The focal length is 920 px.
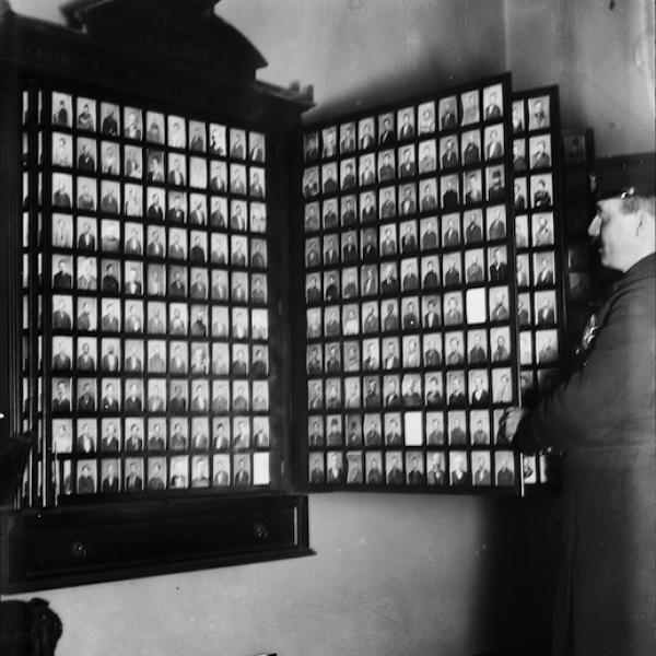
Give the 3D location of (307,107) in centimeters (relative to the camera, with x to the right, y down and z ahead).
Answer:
(-5, -56, 233)

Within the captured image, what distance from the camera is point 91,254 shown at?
193 centimetres

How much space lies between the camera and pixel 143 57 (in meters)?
2.05

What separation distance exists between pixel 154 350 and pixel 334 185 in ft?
2.14

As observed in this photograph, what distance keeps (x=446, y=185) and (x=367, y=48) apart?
0.37 m

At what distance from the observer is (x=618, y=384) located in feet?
6.26

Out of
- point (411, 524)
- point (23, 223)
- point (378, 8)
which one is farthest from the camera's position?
point (411, 524)

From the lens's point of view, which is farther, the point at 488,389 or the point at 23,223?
the point at 488,389

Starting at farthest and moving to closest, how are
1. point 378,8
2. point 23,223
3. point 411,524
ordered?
point 411,524 → point 378,8 → point 23,223

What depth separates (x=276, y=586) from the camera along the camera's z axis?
229cm

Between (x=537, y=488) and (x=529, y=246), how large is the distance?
1.97 feet

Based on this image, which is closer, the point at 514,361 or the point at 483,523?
the point at 514,361

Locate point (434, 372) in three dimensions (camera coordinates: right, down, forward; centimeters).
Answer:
(26, 11, 221)

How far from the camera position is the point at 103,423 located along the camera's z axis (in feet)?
6.34

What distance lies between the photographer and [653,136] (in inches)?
74.6

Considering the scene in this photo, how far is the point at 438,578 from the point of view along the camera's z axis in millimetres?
2555

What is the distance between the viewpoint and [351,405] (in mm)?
2291

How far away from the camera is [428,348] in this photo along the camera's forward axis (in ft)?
7.27

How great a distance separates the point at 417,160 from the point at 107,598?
4.04 ft

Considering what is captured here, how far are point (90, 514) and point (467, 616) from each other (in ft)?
4.00

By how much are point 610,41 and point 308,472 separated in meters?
1.24

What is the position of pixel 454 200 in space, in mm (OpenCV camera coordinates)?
(303, -305, 2197)

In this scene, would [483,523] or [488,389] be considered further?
[483,523]
